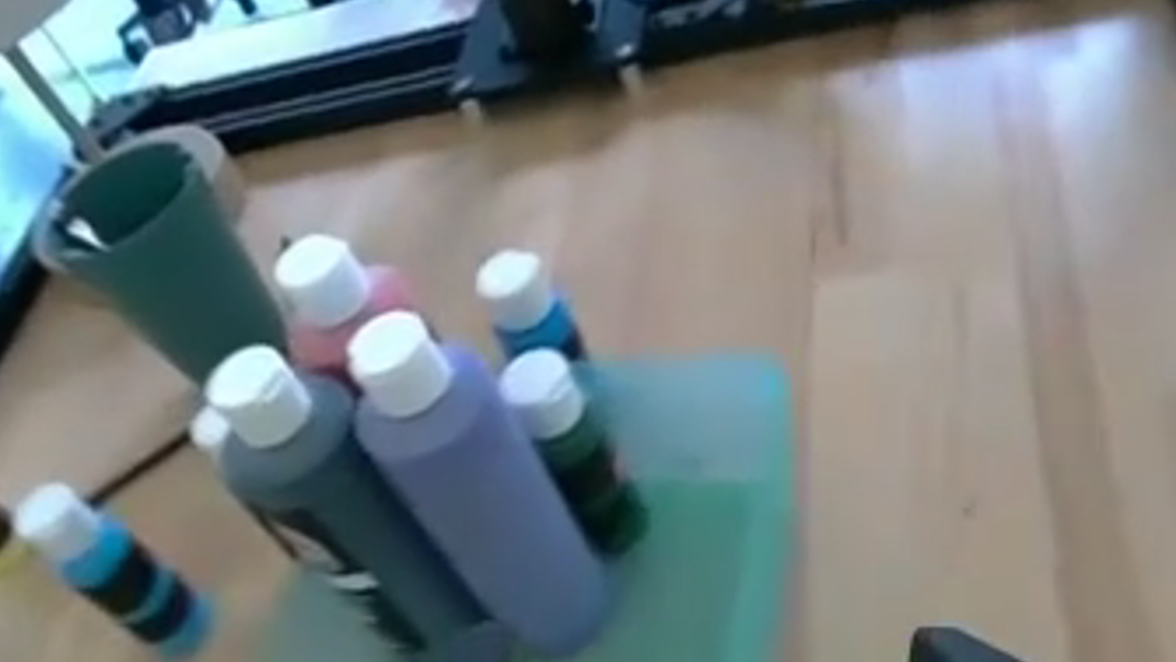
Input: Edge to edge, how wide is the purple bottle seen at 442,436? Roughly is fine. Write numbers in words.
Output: Four centimetres.
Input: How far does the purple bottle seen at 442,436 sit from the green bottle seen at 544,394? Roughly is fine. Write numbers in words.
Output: Six centimetres.
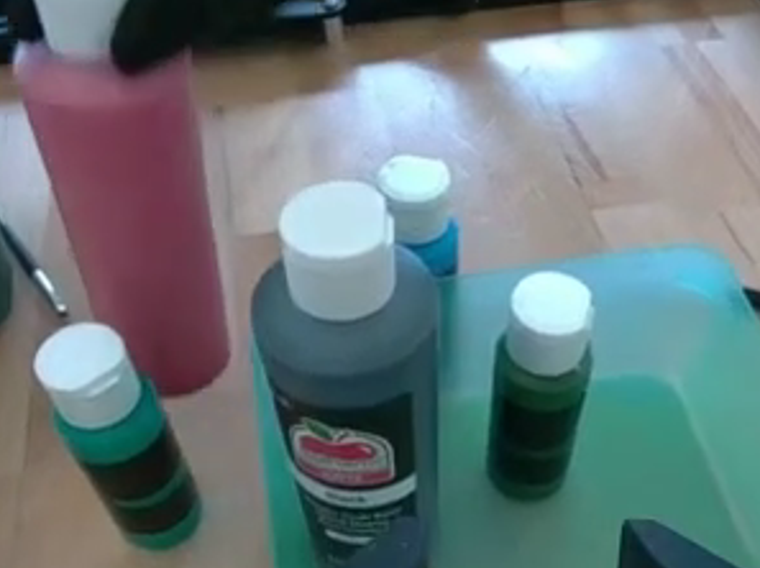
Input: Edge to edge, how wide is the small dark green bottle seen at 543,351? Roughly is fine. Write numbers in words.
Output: Three centimetres.
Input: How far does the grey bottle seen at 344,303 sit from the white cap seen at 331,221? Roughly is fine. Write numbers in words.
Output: Two centimetres.
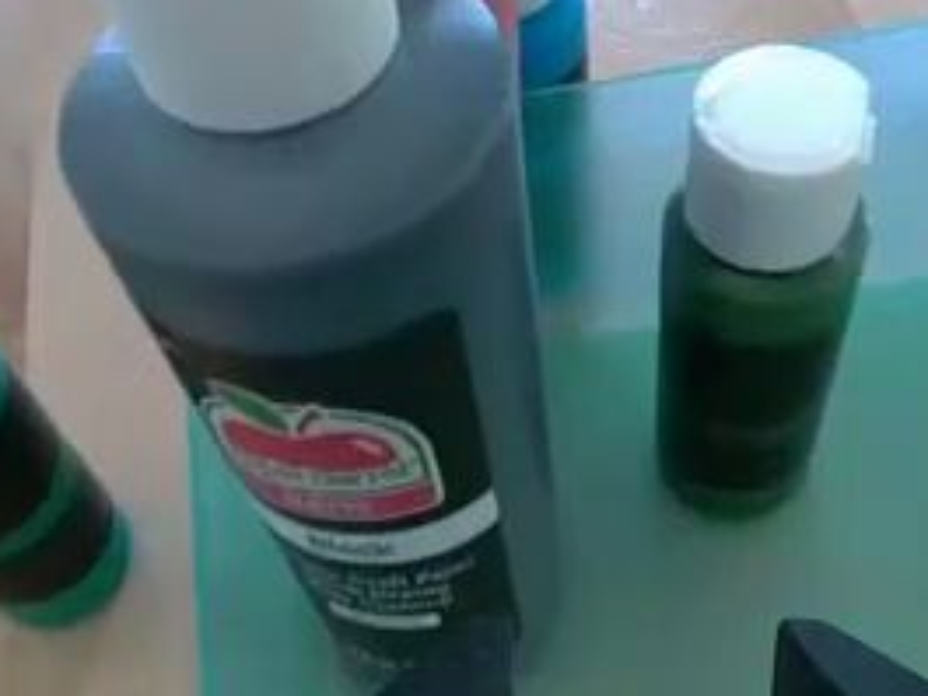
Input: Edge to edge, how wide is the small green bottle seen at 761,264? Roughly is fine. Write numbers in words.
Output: Three centimetres.
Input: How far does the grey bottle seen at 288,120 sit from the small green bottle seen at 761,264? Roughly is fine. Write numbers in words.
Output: Nine centimetres.
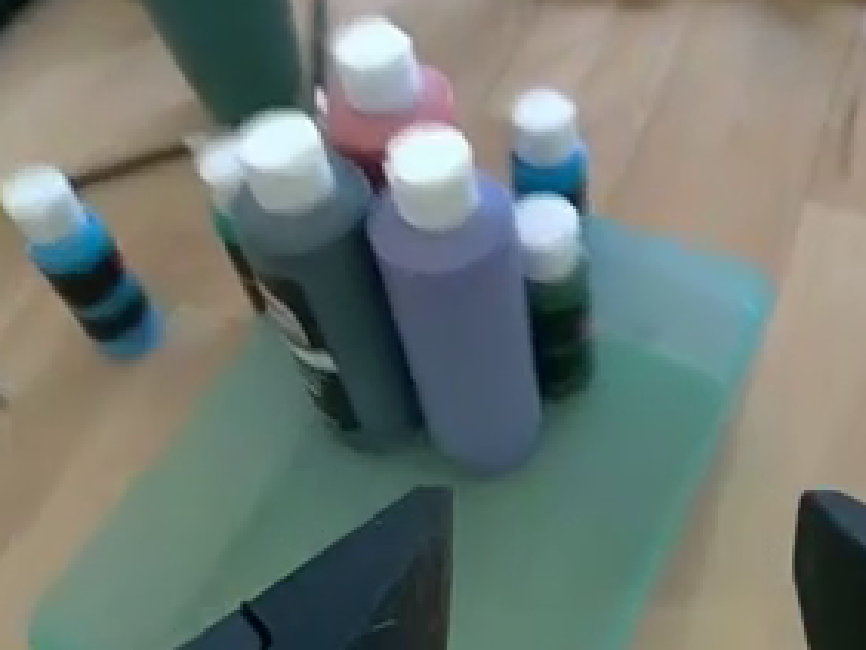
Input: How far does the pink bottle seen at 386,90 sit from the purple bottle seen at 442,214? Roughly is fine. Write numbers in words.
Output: Six centimetres.
